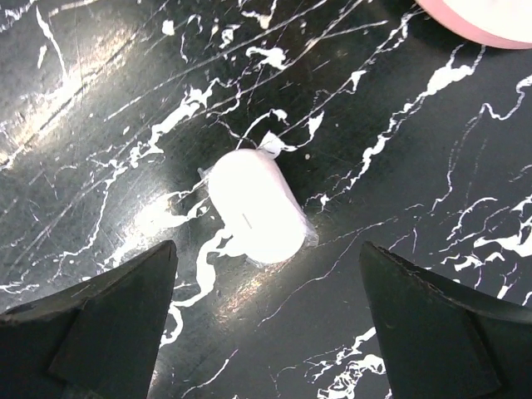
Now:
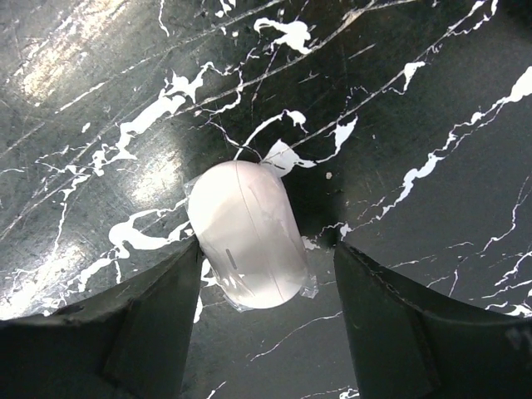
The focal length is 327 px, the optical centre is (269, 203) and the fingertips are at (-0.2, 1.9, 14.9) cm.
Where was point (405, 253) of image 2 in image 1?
[372, 216]
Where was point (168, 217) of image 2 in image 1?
[187, 198]
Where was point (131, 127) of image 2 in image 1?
[160, 128]
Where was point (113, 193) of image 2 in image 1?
[145, 181]
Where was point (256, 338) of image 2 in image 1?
[261, 303]
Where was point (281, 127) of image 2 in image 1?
[269, 122]
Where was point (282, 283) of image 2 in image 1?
[288, 238]
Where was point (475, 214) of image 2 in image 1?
[420, 181]
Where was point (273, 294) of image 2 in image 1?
[281, 249]
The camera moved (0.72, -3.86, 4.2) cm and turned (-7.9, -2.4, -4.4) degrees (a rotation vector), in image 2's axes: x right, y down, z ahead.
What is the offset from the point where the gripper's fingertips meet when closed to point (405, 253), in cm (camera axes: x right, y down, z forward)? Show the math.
In image 1: (372, 216)
Lens distortion: small
Without the rotation = (372, 216) rotated by (7.9, 2.4, 4.4) degrees = (388, 179)
Shift in y = 179 - 253 = -74 px
Pixels from centre = 179 - 203 = -24 px
Depth = (focal length · move down - pixels from centre · move ahead) / shift = (327 · (-3.86) - (-24) · 4.2) / (-74) = (-1262.22 - (-100.8)) / (-74) = -1161.42 / (-74) = 15.7 cm
Right of the camera = (x - centre x) · depth / focal length = (405 - 269) · 15.7 / 327 = 6.5 cm
Down from the camera = (y - centre y) · depth / focal length = (253 - 203) · 15.7 / 327 = 2.4 cm
From the fingertips = (right, down, depth) - fingertips = (6.5, 2.4, 15.7) - (-0.2, 1.9, 14.9) = (6.7, 0.5, 0.8) cm
Between the fingers? no
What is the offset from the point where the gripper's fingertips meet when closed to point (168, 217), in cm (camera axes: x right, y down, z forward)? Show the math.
In image 1: (187, 198)
Lens distortion: small
Without the rotation = (187, 198) rotated by (7.9, 2.4, 4.4) degrees = (203, 147)
Shift in y = 147 - 217 = -70 px
Pixels from centre = 147 - 203 = -56 px
Depth = (focal length · move down - pixels from centre · move ahead) / shift = (327 · (-3.86) - (-56) · 4.2) / (-70) = (-1262.22 - (-235.2)) / (-70) = -1027.02 / (-70) = 14.7 cm
Right of the camera = (x - centre x) · depth / focal length = (168 - 269) · 14.7 / 327 = -4.5 cm
Down from the camera = (y - centre y) · depth / focal length = (217 - 203) · 14.7 / 327 = 0.6 cm
From the fingertips = (right, down, depth) - fingertips = (-4.5, 0.6, 14.7) - (-0.2, 1.9, 14.9) = (-4.3, -1.3, -0.2) cm
Between the fingers? maybe
